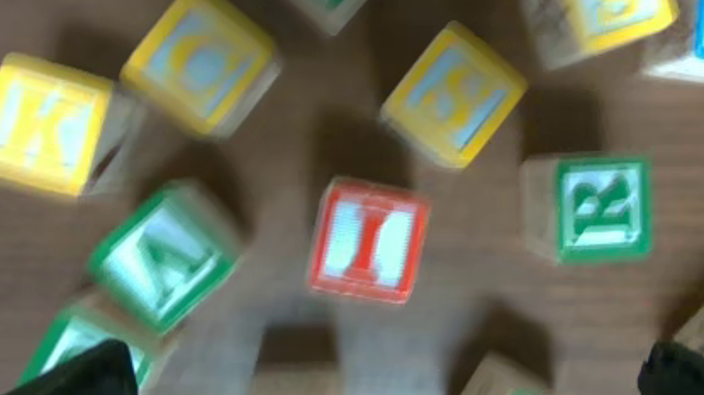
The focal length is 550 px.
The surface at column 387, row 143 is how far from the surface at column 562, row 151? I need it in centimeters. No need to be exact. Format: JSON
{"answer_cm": 6}
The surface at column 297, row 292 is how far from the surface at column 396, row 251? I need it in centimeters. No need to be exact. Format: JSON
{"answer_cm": 5}
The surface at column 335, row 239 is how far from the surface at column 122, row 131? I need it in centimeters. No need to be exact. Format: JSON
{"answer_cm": 7}
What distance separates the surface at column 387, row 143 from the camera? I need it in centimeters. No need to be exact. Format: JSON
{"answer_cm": 19}
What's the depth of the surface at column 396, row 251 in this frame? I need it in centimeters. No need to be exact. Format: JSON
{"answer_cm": 16}
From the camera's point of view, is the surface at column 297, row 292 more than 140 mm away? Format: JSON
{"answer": true}
